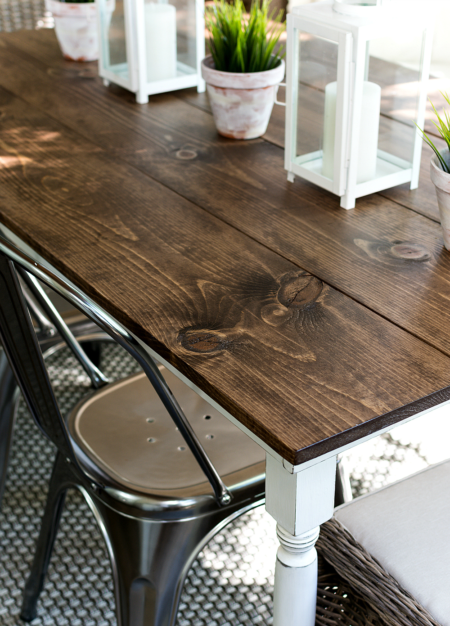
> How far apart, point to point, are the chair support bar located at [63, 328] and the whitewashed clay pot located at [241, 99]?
Approximately 0.56 metres
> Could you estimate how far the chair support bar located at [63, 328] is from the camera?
Approximately 1.77 metres
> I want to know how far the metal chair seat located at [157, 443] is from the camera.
Approximately 1.74 metres
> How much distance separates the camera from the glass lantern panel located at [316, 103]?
Approximately 1.73 metres
